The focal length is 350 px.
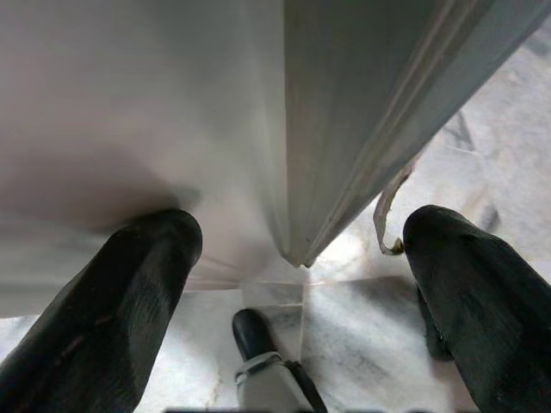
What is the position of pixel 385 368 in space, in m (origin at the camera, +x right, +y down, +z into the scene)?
(0.202, 0.304, 0.652)

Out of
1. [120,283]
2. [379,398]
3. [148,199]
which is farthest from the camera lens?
[379,398]

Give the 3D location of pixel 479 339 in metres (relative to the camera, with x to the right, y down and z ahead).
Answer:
(0.040, 0.026, 0.068)

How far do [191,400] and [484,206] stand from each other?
69.2 centimetres

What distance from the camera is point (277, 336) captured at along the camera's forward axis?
2.182ft

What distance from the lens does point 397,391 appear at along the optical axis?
643 millimetres

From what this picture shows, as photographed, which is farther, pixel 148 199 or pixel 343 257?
pixel 343 257

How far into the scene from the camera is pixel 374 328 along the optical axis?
2.183ft

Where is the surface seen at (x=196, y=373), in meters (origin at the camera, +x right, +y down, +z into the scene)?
(-0.151, 0.313, 0.651)

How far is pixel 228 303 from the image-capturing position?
2.225ft

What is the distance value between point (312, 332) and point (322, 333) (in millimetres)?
18

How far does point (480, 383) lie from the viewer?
0.070 meters

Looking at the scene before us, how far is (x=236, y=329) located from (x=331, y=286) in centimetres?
19.8

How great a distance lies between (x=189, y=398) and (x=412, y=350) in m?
0.425

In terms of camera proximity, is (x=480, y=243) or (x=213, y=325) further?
(x=213, y=325)

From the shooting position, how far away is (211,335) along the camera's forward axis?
0.665m

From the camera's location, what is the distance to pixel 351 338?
26.12 inches

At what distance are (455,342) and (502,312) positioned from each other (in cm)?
1.8

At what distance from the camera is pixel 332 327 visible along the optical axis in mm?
669

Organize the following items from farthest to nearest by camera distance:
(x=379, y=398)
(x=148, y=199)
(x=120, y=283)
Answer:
1. (x=379, y=398)
2. (x=148, y=199)
3. (x=120, y=283)

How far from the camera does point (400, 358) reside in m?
0.654

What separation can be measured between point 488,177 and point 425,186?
13.6 centimetres

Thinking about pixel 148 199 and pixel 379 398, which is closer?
pixel 148 199
